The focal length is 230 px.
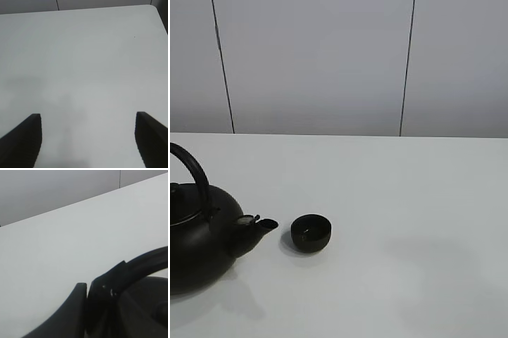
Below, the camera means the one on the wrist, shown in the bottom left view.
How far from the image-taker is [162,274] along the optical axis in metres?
0.322

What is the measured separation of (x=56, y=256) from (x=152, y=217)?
20.2 cm

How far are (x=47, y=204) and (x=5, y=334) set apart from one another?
0.383 metres

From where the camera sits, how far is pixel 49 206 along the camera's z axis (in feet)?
1.967

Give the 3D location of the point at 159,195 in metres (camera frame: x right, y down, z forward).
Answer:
(0.167, -0.130, 0.502)

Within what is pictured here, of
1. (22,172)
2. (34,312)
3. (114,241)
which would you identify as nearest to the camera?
(34,312)

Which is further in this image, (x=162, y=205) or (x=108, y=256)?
(x=162, y=205)

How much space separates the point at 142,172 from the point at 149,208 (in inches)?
11.30

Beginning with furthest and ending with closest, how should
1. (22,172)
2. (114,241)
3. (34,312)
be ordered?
1. (22,172)
2. (114,241)
3. (34,312)

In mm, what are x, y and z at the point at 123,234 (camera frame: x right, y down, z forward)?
(70, -34, 405)

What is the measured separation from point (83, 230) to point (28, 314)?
0.191 m

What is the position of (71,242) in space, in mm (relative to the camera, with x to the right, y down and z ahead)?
(-23, -20, 403)

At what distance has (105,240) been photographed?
398 mm

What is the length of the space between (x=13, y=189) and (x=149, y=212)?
0.304 m

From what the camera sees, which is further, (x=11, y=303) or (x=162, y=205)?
(x=162, y=205)

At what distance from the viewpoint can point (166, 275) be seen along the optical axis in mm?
320

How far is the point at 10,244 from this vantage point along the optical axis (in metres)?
0.416

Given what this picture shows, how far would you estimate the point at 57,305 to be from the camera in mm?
306

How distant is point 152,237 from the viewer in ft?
1.276

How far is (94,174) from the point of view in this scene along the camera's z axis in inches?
24.24

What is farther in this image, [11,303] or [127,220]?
[127,220]

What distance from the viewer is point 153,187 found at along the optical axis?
53.5 cm

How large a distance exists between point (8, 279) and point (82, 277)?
0.359 ft
